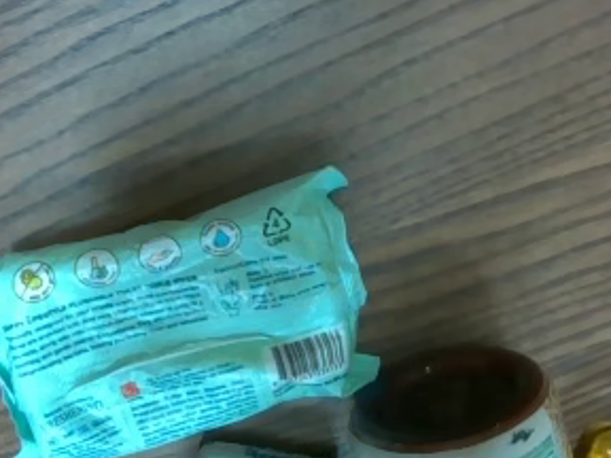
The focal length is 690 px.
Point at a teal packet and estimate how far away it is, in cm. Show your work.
Location: (168, 325)
Opposite edges: (152, 226), (207, 427)
Size in pixels = √((207 − 152)² + (427 − 226)²) = 208 px
Physical size ≈ 6.9 cm
Distance from the camera = focal length × physical size / size in pixels = 690 × 6.9 / 208 = 22.9 cm
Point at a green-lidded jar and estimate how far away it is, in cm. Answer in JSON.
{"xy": [459, 433], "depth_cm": 19.8}
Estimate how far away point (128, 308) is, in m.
0.212
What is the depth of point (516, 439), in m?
0.192
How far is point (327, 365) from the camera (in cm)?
22.8
